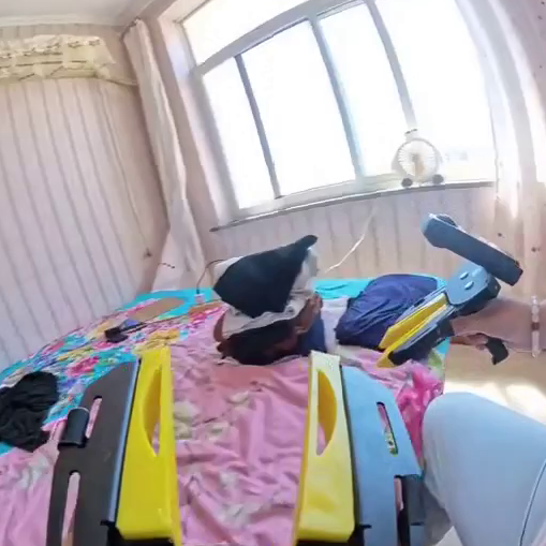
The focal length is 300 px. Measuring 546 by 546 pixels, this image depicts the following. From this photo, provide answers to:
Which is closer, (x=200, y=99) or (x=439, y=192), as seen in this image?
(x=439, y=192)

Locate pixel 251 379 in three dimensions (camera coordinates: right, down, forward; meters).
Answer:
(-0.052, 0.261, 0.715)

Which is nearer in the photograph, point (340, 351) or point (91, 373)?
point (340, 351)

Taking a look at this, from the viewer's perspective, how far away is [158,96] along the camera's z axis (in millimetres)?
2170

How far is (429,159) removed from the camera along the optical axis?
1.503 metres

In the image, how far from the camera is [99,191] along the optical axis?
6.870 feet

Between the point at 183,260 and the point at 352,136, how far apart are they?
1.559 m

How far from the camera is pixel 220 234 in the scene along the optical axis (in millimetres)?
2462

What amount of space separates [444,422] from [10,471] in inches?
39.55

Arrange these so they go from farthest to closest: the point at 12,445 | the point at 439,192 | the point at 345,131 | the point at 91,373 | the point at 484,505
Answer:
the point at 345,131, the point at 439,192, the point at 91,373, the point at 12,445, the point at 484,505

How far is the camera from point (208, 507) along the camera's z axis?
362 mm

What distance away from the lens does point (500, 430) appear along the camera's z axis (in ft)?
1.042

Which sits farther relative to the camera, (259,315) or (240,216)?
(240,216)

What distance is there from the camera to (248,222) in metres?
2.283

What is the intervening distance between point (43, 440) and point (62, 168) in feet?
6.560

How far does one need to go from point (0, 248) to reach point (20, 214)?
0.273m

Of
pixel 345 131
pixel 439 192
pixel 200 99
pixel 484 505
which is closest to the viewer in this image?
pixel 484 505

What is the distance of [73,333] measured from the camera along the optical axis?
1739mm

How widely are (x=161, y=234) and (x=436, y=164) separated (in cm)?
209.3

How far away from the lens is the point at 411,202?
1610mm

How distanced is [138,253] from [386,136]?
78.18 inches

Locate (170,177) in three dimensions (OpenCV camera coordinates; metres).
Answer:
(-0.790, -0.783, 2.299)

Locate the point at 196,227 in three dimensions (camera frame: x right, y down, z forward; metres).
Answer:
(-0.641, -0.400, 2.559)
